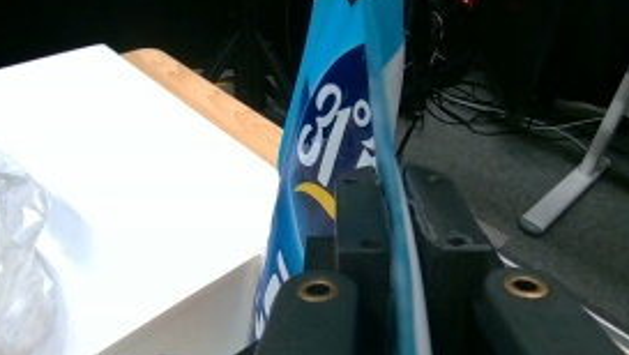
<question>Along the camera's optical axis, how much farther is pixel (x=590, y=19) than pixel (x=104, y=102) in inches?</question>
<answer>From the viewpoint, pixel (x=590, y=19) is farther than pixel (x=104, y=102) by approximately 43.4 inches.</answer>
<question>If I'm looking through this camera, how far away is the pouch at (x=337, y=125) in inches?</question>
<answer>The camera is separated from the pouch at (x=337, y=125) by 5.2 inches.</answer>
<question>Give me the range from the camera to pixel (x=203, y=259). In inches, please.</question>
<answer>Pixel (x=203, y=259) sits 14.4 inches from the camera.</answer>
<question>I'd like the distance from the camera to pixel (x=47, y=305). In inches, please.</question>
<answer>The camera is separated from pixel (x=47, y=305) by 12.5 inches.</answer>
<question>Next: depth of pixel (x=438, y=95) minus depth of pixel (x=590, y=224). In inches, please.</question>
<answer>The depth gap between pixel (x=590, y=224) and the farther pixel (x=438, y=95) is 21.1 inches.</answer>
